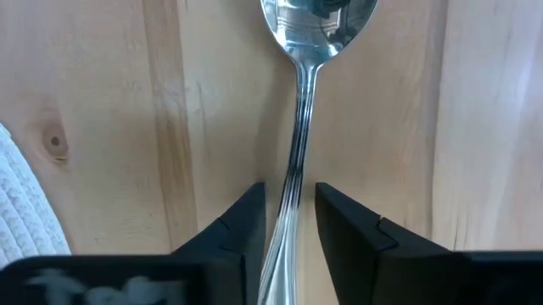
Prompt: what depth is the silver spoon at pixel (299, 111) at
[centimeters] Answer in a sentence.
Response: Along the camera's viewing axis, the silver spoon at pixel (299, 111) is 9.7 cm out.

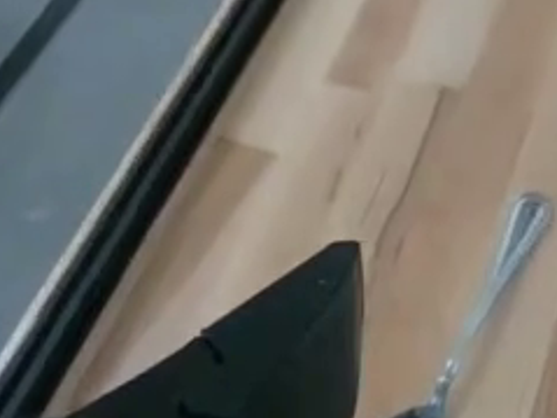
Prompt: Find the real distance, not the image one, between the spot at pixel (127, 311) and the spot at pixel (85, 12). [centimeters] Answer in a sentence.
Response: The distance from the spot at pixel (127, 311) to the spot at pixel (85, 12) is 156.0 cm.

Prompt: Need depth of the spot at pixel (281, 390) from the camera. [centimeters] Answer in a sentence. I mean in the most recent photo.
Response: The image puts the spot at pixel (281, 390) at a depth of 7.3 cm.

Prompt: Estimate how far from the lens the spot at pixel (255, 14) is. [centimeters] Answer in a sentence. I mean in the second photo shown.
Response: The distance between the lens and the spot at pixel (255, 14) is 49.0 cm.

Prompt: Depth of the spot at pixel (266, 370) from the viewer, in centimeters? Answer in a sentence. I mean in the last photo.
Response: Relative to the camera, the spot at pixel (266, 370) sits at a depth of 7.2 cm.

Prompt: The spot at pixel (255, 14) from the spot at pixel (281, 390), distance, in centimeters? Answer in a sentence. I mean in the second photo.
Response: A string stretched from the spot at pixel (255, 14) to the spot at pixel (281, 390) would measure 44.0 cm.

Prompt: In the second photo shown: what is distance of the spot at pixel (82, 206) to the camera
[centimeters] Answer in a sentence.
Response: The estimated depth of the spot at pixel (82, 206) from the camera is 158.3 cm.

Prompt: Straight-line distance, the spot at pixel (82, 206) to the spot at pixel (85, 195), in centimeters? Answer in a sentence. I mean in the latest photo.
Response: The estimated distance from the spot at pixel (85, 195) to the spot at pixel (82, 206) is 2.7 cm.

